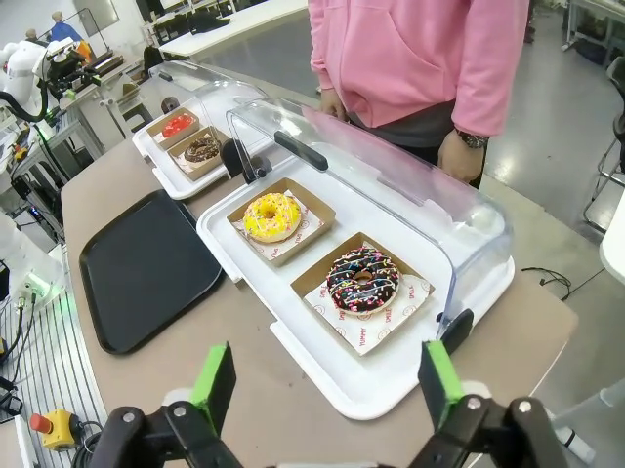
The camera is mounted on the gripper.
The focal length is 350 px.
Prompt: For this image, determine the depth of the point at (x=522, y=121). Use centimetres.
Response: 183.1 centimetres

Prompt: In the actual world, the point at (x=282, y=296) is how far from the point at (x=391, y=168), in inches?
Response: 9.4 inches

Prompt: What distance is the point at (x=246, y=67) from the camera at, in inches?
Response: 130.6 inches

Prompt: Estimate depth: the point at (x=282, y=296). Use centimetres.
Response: 49.0 centimetres

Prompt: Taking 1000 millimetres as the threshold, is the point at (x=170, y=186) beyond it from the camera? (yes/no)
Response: no

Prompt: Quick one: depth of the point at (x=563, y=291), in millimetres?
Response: 1158 millimetres

